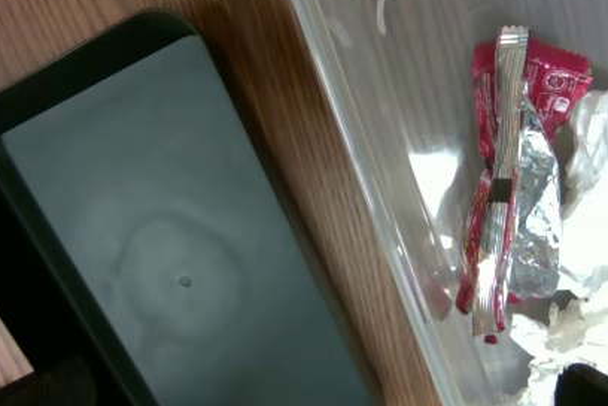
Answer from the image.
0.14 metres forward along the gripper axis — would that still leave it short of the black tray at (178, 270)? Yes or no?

Yes.

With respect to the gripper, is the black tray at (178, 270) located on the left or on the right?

Left.

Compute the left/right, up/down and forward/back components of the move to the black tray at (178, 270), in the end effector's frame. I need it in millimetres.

Left 90 millimetres, then down 92 millimetres, then forward 180 millimetres.

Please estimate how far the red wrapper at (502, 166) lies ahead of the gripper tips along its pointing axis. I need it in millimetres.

112 millimetres.

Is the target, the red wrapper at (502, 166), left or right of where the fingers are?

Right.

